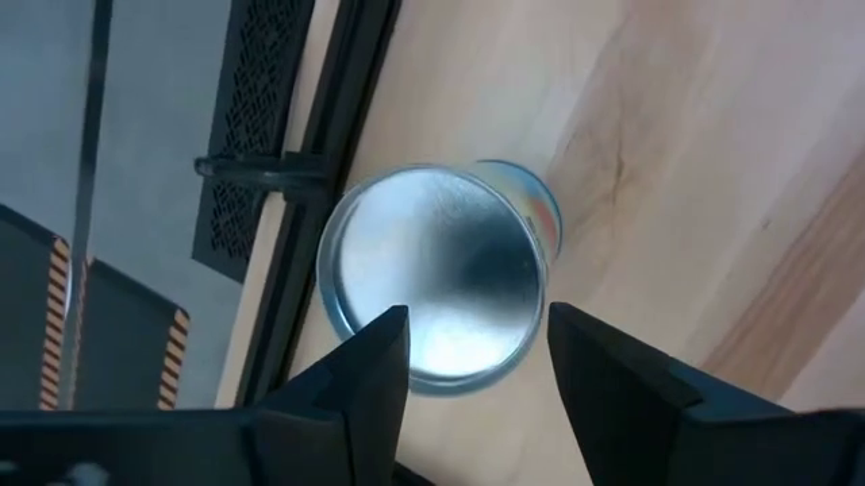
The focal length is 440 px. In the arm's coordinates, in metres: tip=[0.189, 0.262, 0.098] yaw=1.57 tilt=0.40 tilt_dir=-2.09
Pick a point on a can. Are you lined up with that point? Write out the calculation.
Can: pixel (439, 243)
Spot straight below the gripper: (492, 306)
Offset right in the picture ≈ -0.015 m
Offset up in the picture ≈ 0.018 m
Picture right, in the arm's axes = (cos(yaw), sin(yaw)) = (cos(1.57), sin(1.57)) = (0.001, 1.000)
Picture up, in the arm's axes = (-sin(yaw), cos(yaw)) = (-1.000, 0.001)
Move = offset right · picture right + offset up · picture up = -0.015 · (0.001, 1.000) + 0.018 · (-1.000, 0.001) = (-0.018, -0.015) m
Goal = tip + move = (0.189, 0.262) + (-0.018, -0.015) = (0.171, 0.247) m
Distance to move = √((-0.018)² + (-0.015)²) = 0.023 m
Lined up (within 0.02 m)? 0.023 ≥ 0.02, so no
